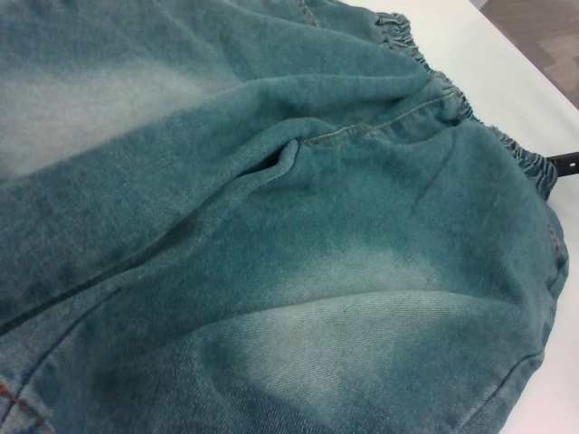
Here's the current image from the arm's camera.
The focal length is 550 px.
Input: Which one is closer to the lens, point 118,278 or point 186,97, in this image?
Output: Point 118,278.
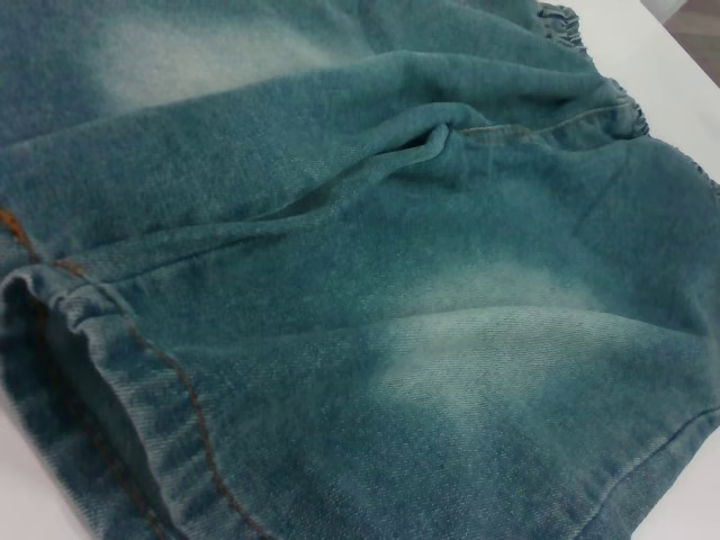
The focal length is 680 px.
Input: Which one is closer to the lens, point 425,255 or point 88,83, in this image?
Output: Point 88,83.
